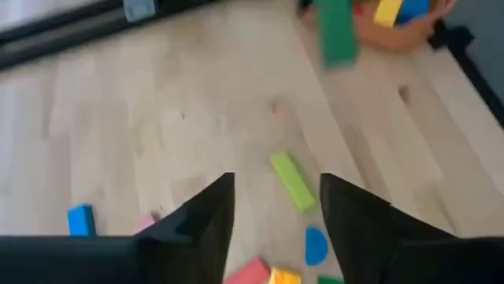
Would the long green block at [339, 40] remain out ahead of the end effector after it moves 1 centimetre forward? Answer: Yes
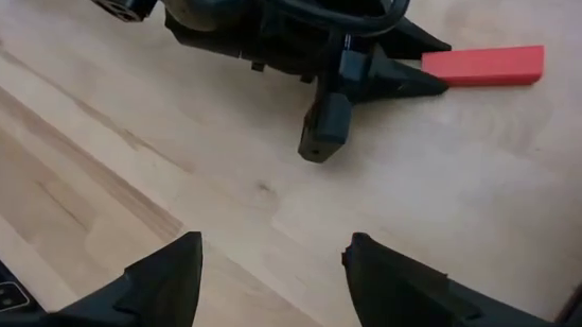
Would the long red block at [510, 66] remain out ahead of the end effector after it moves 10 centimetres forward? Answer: Yes
